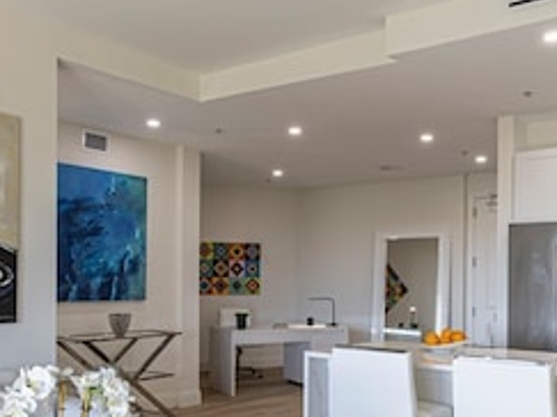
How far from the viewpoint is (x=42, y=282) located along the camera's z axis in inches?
161

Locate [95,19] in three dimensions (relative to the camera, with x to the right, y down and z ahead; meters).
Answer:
(-1.13, -1.14, 4.28)

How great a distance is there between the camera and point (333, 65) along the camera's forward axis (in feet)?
15.1

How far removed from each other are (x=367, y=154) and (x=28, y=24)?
4.00 metres

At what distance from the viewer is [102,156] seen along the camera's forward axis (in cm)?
631

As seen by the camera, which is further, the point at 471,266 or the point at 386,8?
the point at 471,266

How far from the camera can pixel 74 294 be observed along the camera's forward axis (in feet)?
19.8

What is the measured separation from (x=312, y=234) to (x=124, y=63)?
5408mm

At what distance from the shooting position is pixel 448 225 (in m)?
8.50

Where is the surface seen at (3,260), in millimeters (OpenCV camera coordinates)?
(-1588, 309, 3851)

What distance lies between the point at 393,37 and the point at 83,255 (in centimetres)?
346

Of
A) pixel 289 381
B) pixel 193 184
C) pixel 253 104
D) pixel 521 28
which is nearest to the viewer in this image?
pixel 521 28

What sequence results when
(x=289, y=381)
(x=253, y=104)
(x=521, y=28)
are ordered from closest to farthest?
(x=521, y=28), (x=253, y=104), (x=289, y=381)

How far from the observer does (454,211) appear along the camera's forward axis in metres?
8.49

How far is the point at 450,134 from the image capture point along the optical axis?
624 cm

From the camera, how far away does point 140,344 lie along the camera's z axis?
6521mm

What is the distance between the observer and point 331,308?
9.39 meters

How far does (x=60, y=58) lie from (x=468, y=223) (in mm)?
5587

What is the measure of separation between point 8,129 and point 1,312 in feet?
3.49

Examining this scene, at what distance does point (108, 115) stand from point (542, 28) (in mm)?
3497

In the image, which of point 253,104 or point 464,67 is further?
point 253,104

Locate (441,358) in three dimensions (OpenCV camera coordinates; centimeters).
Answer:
(94, 88, 384)

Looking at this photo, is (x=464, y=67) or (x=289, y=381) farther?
(x=289, y=381)
